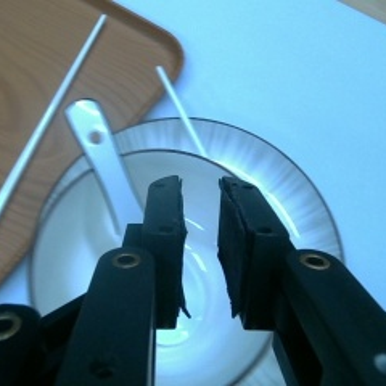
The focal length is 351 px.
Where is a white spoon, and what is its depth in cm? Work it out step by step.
Pixel: (97, 148)
Opposite edges: (94, 170), (119, 159)
Span in pixels = sqrt((119 - 94)**2 + (170 - 159)**2) = 27 px
Physical span ~ 1.3 cm
Distance = focal length * physical span / span in pixels = 351 * 1.3 / 27 = 16.9 cm
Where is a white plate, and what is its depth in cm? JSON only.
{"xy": [302, 200], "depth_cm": 22.7}
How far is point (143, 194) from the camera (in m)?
0.182
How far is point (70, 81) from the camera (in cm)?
27.3
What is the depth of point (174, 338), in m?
0.189
